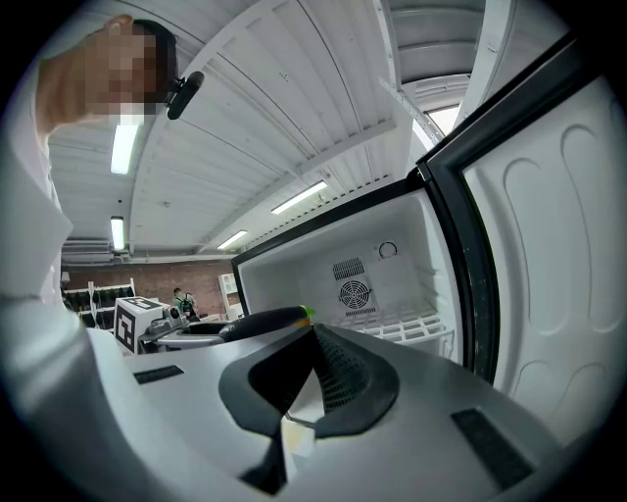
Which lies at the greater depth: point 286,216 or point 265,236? Point 265,236
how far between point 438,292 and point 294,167 Approximately 2.53 m
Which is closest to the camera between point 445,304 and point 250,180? Point 445,304
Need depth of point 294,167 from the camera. Approximately 2.21 m
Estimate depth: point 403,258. Approximately 0.34 m
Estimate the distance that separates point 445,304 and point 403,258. Approximately 0.19 m
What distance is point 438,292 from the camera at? Approximately 0.19 m
